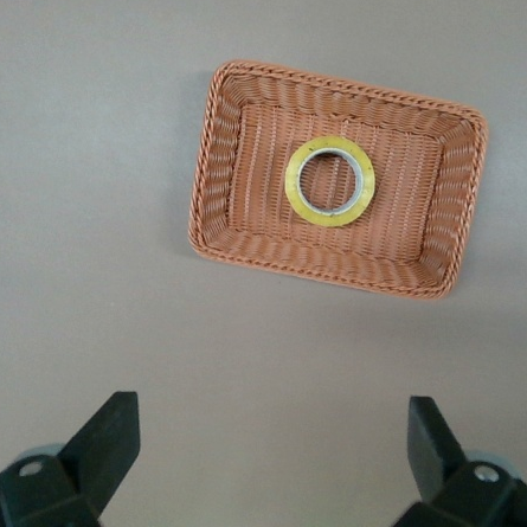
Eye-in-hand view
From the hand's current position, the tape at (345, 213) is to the right.
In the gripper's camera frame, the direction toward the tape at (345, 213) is up.
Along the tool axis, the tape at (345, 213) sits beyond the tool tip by 425 mm.
